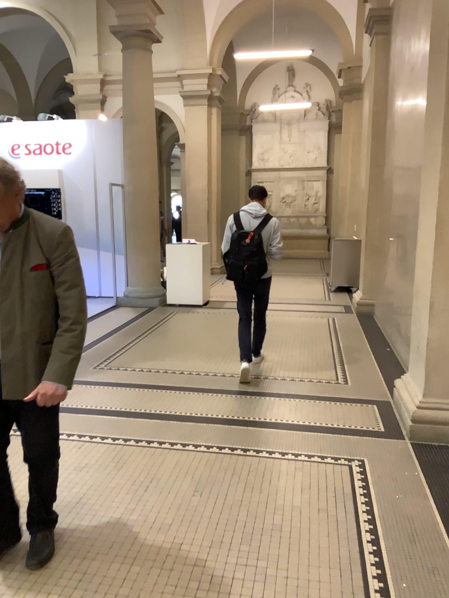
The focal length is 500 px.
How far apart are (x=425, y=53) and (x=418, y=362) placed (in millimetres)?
2144

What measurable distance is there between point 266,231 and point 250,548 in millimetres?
2836

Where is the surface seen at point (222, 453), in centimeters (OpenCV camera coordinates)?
(-2, 99, 316)

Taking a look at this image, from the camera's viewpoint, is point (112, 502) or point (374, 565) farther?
point (112, 502)

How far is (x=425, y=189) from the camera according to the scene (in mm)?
3459

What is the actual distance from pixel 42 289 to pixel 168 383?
2.62 metres

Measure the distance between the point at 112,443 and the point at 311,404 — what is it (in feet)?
5.18

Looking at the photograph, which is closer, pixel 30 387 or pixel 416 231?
pixel 30 387

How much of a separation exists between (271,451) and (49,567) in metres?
1.49

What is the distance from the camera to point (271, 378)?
4.53 m

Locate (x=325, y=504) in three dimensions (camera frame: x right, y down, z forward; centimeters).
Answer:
(52, 108, 260)

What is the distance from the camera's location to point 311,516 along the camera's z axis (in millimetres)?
2506

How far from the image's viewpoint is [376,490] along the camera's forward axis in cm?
273

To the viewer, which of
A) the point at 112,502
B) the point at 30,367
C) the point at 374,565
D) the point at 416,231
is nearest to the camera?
the point at 30,367

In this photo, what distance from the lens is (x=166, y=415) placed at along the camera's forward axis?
374cm

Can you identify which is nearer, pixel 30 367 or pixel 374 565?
pixel 30 367

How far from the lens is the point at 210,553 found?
2227mm

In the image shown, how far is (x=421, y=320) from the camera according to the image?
3.50 metres

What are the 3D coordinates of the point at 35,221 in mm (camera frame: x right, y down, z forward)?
(-761, -301, 1996)

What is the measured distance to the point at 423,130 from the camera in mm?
3516

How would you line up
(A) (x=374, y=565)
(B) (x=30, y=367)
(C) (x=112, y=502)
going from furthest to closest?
(C) (x=112, y=502) > (A) (x=374, y=565) > (B) (x=30, y=367)

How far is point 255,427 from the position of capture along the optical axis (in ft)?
11.6

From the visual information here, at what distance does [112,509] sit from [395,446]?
1.82 m
